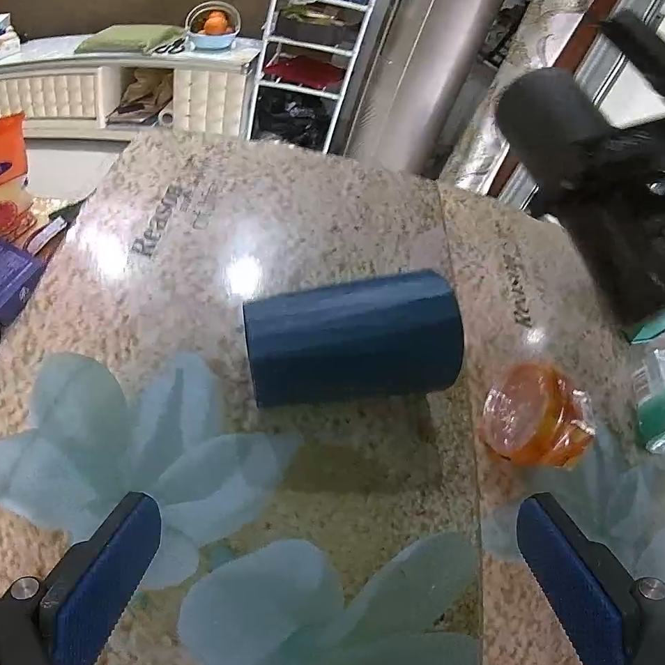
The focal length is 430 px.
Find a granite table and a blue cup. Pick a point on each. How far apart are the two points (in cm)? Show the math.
Granite table: at (187, 301), depth ≈ 28.3 cm
Blue cup: at (350, 336), depth ≈ 22.6 cm
Offset across the image ≈ 11.8 cm
Depth offset = 28.3 - 22.6 = 5.7 cm
Total distance = √(offset across the image² + depth offset²) = √(11.8² + 5.7²) = 13.1 cm
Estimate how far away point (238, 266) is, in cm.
30.8
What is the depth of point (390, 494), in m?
0.252
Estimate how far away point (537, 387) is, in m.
0.246
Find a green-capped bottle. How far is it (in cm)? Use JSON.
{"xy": [664, 409], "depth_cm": 29.8}
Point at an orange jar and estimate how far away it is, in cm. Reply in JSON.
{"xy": [535, 416], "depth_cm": 24.0}
